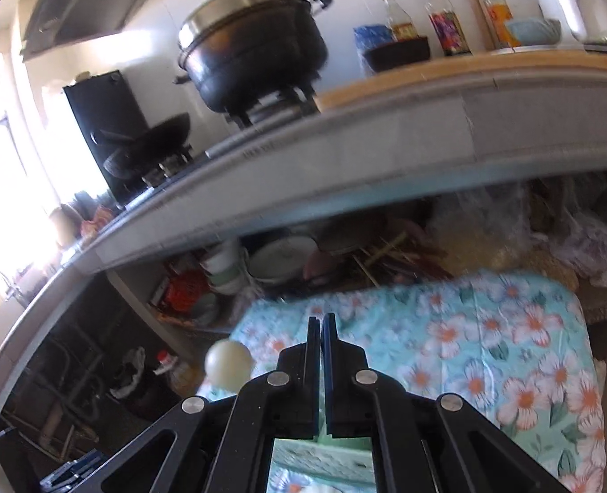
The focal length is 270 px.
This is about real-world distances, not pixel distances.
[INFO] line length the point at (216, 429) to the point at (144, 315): 98.2 centimeters
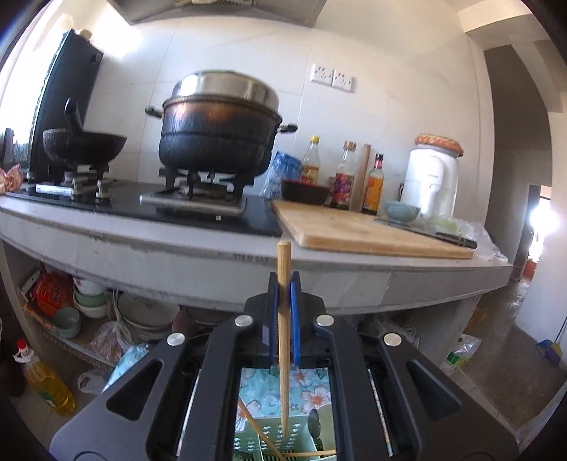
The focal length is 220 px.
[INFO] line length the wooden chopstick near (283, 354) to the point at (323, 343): 6.6 centimeters
